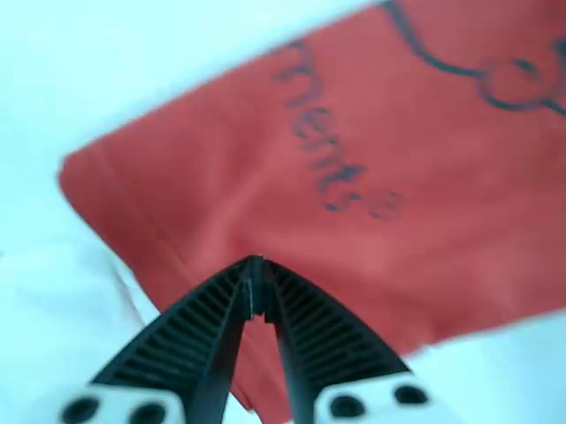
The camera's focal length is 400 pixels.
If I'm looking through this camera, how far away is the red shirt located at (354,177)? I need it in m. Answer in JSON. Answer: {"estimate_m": 0.166}
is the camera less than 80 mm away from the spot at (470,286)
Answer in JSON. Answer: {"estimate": false}
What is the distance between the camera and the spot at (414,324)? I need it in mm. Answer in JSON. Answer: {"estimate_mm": 196}
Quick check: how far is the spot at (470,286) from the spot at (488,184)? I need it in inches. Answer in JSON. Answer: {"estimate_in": 1.9}
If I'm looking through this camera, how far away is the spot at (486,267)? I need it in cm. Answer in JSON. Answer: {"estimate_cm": 18.2}
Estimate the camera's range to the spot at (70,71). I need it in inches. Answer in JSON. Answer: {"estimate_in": 5.8}
